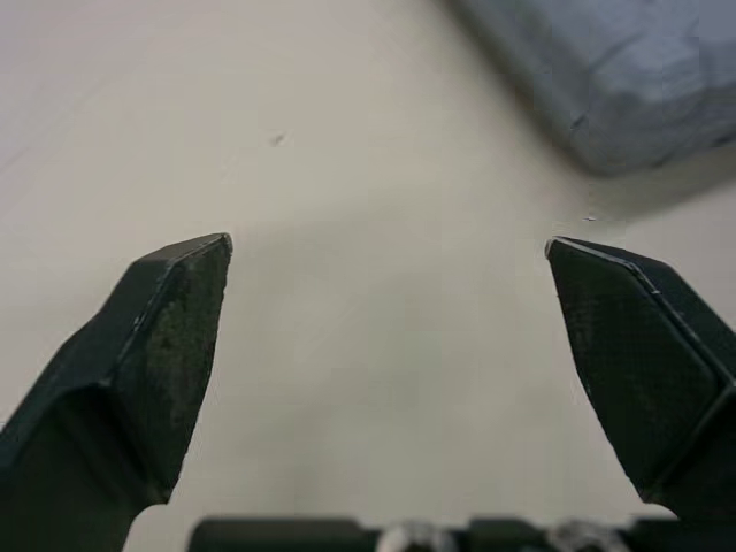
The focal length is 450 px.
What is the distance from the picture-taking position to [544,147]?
17.2cm

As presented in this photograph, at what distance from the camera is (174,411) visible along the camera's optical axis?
0.07 meters

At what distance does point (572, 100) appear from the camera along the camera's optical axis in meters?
0.16

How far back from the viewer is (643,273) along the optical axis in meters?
0.07

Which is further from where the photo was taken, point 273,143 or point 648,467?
point 273,143

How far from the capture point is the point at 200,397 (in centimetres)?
8.0

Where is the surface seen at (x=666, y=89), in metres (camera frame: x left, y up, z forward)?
(-0.093, 0.058, 0.138)

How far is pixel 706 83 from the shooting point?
0.14m

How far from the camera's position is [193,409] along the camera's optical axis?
77mm

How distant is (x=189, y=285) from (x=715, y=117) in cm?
17.0

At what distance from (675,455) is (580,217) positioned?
0.10 metres

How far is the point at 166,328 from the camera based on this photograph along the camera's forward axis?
0.215ft

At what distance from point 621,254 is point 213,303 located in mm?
76

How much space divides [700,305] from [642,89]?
105mm

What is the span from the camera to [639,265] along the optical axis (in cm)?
7.3

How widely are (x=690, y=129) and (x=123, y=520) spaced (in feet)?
0.61

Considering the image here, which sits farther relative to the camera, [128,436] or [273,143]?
[273,143]

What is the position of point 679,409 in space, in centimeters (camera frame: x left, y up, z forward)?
(-4.3, -1.8, 6.1)

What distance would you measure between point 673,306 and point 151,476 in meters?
0.08

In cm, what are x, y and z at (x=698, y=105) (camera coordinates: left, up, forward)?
(-10.5, 5.4, 14.1)
